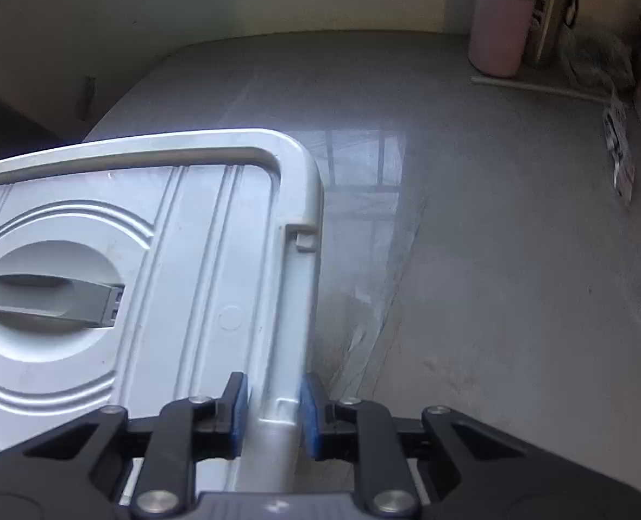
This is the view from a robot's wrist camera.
- please estimate depth for point (232,59)
A. 22.3 inches
B. 46.8 inches
- A.
- Not the pixel distance, the real one: how far is point (232,59) from point (305,216)?
A. 7.2 inches
B. 11.8 inches
C. 19.4 inches
- C.
- Which has the larger depth value, point (13,431) or point (297,32)?
A. point (13,431)
B. point (297,32)
- B.
- Looking from the camera, how much further away is point (510,298) than point (93,201)?
A. 19.2 inches
B. 5.4 inches
C. 36.2 inches
D. 10.2 inches
- B.
- Compared with point (547,213), is point (305,216) closer to the camera?
A. Yes
B. No
- A.
